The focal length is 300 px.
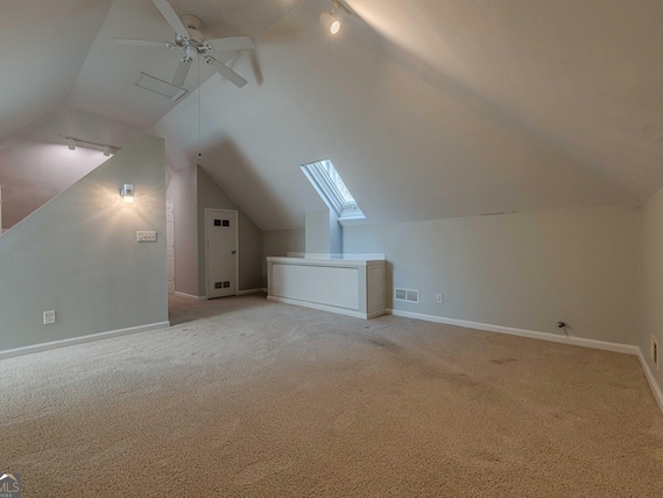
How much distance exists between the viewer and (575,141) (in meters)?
2.26

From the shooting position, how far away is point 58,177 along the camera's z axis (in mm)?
5121

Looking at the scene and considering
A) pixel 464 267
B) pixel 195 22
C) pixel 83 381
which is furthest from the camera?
pixel 464 267

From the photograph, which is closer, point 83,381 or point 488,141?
point 83,381

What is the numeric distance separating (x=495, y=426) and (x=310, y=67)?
3.58m

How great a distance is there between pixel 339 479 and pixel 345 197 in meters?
4.41

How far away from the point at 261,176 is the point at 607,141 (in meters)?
4.78

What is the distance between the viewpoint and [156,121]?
17.5 ft

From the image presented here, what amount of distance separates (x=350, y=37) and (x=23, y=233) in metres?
3.75

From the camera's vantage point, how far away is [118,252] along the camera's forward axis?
11.6 ft

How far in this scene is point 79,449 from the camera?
1.54 meters

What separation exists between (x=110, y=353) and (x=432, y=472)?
3.11 metres

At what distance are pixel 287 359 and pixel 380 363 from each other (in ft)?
2.86

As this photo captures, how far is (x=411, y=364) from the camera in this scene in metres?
2.75

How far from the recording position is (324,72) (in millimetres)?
3272

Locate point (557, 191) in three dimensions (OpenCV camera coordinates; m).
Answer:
(2.34, -0.59, 3.23)

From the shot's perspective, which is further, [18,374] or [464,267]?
[464,267]

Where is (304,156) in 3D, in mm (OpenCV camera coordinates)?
(-423, -1415, 4611)

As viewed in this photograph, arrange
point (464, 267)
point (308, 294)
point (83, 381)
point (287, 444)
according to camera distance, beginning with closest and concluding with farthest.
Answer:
point (287, 444), point (83, 381), point (464, 267), point (308, 294)

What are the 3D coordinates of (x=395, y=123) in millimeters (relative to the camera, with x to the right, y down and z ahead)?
(694, -1381, 3335)

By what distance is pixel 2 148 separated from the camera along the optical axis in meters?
4.44

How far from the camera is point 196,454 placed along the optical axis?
152cm
